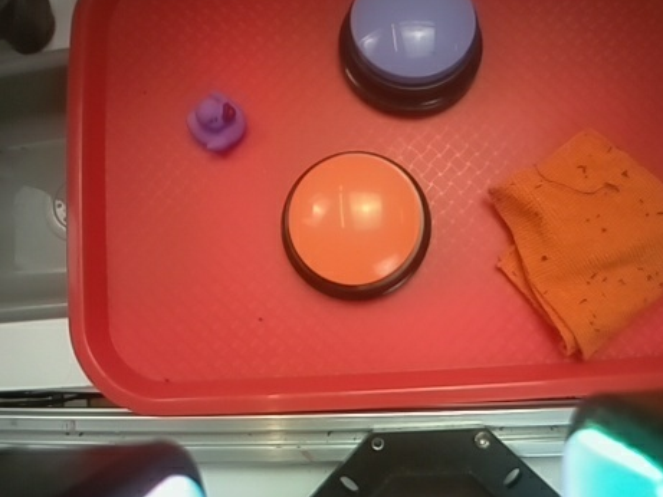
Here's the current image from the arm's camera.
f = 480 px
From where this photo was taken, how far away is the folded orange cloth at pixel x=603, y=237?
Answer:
around 26.6 cm
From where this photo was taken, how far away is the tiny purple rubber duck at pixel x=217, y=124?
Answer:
around 27.1 cm
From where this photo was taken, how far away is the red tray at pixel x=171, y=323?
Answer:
around 28.4 cm
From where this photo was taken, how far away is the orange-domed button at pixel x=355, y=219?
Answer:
around 26.0 cm
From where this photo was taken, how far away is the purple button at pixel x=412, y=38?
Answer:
around 26.0 cm
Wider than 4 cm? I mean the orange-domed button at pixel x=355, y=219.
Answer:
yes
